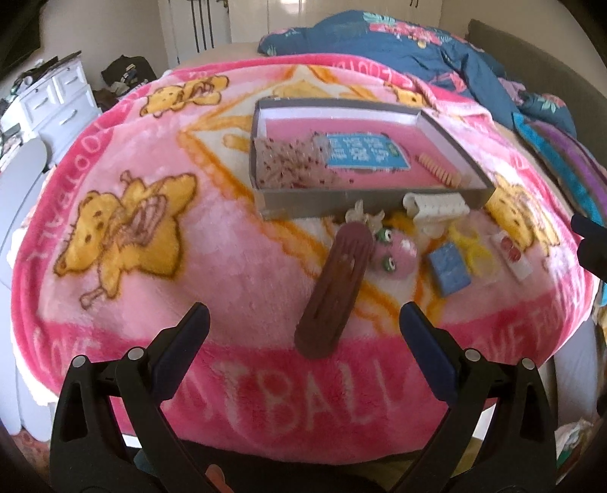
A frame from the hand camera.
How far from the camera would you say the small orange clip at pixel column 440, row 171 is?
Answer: 0.270 m
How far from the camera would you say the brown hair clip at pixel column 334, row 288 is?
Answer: 0.174 m
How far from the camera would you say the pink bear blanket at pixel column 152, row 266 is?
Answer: 0.175 m
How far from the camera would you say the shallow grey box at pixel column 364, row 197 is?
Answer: 0.209 m
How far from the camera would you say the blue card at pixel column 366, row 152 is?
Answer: 0.296 m
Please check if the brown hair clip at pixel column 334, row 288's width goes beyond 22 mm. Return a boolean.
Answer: true
